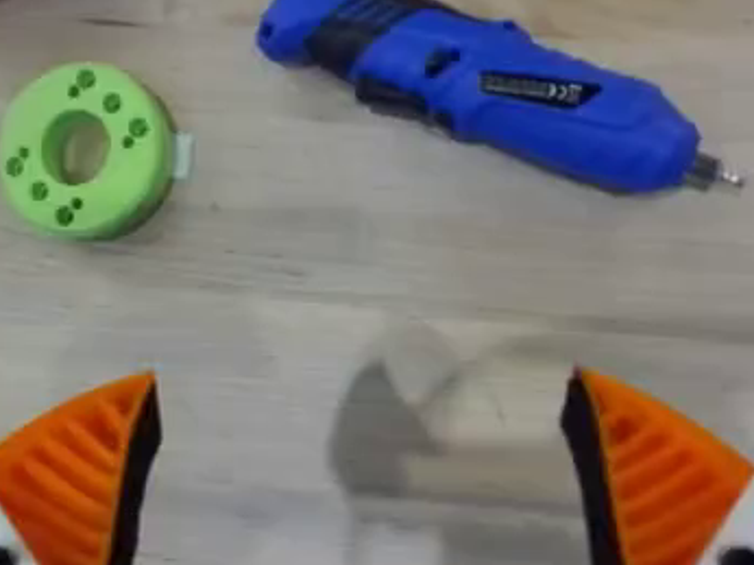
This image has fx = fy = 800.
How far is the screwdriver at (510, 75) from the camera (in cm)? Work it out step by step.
Physical size ≈ 5.1 cm
Opposite edges: (487, 142), (526, 31)
Apparent size = √((526 - 487)² + (142 - 31)²) = 118 px
Distance = focal length · physical size / apparent size = 800 · 5.1 / 118 = 34.6 cm
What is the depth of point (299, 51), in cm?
37.7
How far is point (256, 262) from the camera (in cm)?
40.3
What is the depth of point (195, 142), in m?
0.410
